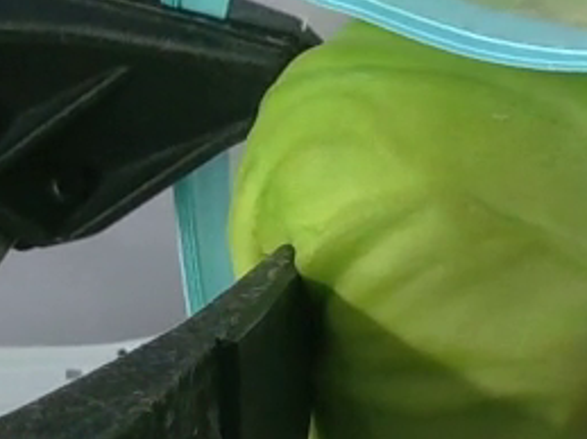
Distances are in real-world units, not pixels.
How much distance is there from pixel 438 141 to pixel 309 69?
0.025 metres

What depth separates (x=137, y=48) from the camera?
18.8cm

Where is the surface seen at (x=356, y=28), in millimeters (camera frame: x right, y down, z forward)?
(9, -28, 144)

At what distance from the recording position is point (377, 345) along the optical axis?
0.416ft

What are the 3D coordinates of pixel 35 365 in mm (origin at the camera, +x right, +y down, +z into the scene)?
(-133, 78, 595)

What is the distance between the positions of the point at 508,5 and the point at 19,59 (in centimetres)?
10.5

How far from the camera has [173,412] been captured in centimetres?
9.3

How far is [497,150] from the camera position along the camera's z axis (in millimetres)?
123

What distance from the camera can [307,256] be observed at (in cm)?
13.3

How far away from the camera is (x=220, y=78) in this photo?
187mm

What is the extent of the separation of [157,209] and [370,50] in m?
0.755

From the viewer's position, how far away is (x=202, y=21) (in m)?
0.187

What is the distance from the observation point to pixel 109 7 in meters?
0.191

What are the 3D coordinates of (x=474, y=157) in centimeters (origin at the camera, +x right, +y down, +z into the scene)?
(2.3, -0.8, 12.4)

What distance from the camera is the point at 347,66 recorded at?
0.137m

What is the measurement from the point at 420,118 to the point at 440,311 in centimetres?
2.5

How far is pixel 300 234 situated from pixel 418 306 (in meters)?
0.020
